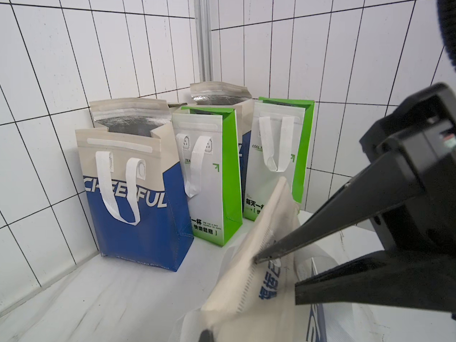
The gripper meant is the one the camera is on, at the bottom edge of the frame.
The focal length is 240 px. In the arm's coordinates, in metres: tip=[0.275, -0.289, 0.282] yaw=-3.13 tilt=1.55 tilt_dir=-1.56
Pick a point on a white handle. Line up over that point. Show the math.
White handle: pixel (103, 156)
Spot straight below the gripper: below the image
Gap right in the image ≈ -0.191 m
Gap up in the image ≈ 0.360 m
Image right, in the arm's axes = (cos(yaw), sin(yaw)) = (cos(-3.13), sin(-3.13)) = (-1.000, -0.012)
Image up, in the arm's axes = (-sin(yaw), cos(yaw)) = (0.012, -1.000)
Move = gap right × image right + gap up × image up = -0.191 × (-1.000, -0.012) + 0.360 × (0.012, -1.000) = (0.195, -0.358) m
Target = tip + move = (0.275, -0.289) + (0.195, -0.358) = (0.470, -0.647) m
Length of the move = √(0.195² + (-0.358)²) = 0.408 m
Lined up before the move (within 0.02 m)? 0.408 ≥ 0.02, so no
